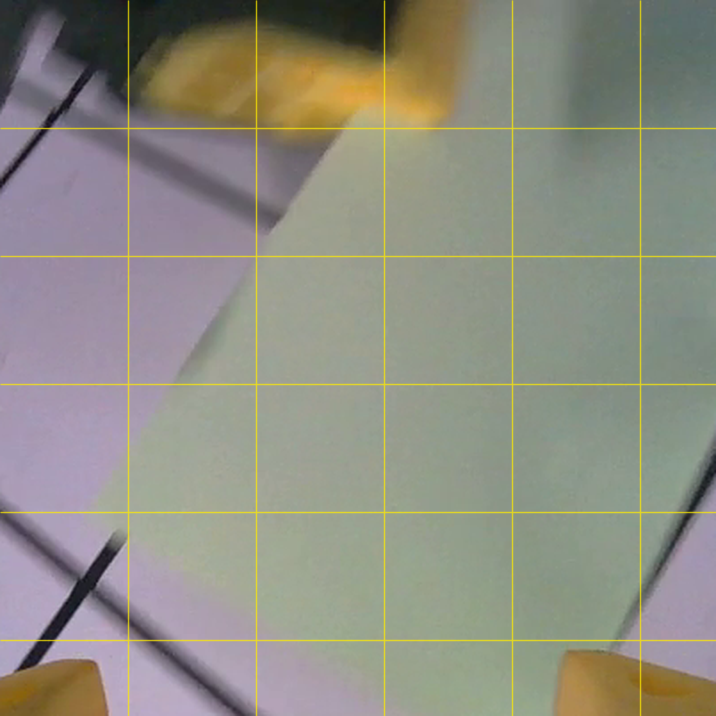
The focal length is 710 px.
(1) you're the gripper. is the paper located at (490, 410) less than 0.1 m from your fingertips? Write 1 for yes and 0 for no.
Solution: 1
